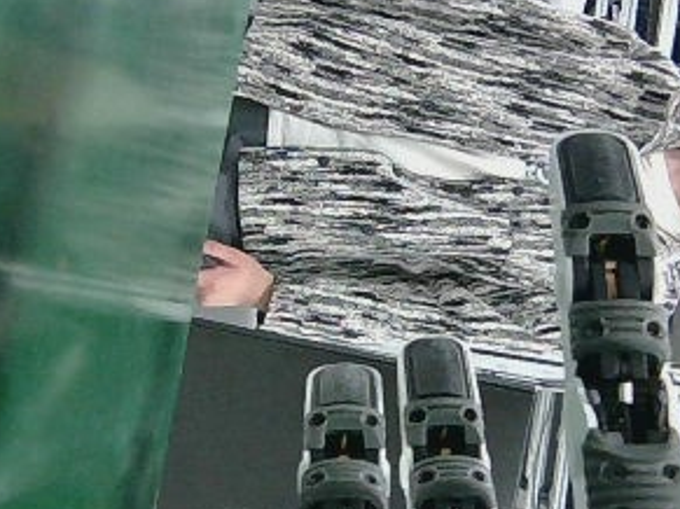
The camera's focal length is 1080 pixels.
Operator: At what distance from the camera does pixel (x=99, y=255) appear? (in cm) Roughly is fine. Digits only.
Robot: 14
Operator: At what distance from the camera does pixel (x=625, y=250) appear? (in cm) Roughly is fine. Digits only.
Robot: 19
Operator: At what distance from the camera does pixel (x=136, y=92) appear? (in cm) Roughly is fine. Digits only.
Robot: 14
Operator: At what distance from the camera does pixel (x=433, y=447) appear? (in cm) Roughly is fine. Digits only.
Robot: 23
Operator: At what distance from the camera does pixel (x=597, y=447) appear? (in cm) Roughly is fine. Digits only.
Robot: 18
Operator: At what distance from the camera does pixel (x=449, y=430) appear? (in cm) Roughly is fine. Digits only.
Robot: 24
